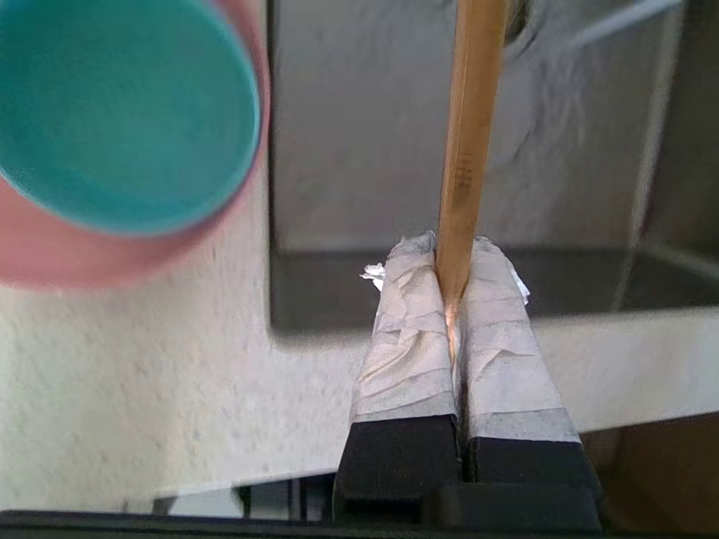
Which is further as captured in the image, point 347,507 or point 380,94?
point 380,94

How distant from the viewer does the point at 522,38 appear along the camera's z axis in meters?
0.534

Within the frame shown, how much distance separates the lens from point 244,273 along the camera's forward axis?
311mm

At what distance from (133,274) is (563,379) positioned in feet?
1.054

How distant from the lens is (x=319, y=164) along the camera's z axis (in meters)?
0.517

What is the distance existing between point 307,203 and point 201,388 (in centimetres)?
25.8

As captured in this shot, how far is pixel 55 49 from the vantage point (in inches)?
9.95

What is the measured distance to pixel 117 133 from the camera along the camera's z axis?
0.275 m

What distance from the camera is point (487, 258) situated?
4.47 inches

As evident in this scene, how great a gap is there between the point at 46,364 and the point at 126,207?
0.375 feet

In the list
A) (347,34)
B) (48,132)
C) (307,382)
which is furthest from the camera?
(347,34)

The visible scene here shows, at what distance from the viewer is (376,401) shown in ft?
0.277

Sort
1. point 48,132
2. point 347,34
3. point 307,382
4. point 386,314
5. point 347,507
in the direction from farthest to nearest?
1. point 347,34
2. point 307,382
3. point 48,132
4. point 386,314
5. point 347,507

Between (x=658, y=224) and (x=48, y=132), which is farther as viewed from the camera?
(x=658, y=224)

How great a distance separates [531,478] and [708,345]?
0.457 metres

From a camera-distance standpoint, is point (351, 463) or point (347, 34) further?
point (347, 34)

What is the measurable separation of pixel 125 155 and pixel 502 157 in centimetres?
42.1

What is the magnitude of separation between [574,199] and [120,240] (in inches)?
20.58

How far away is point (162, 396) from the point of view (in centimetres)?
31.3

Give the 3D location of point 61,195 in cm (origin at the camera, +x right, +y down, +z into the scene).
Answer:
(-14.1, -3.5, 24.2)

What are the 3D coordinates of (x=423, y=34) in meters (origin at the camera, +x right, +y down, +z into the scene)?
(0.070, -0.249, 0.509)

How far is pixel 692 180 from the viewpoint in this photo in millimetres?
549

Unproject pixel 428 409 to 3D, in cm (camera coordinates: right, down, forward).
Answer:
(1.2, 2.4, 8.2)
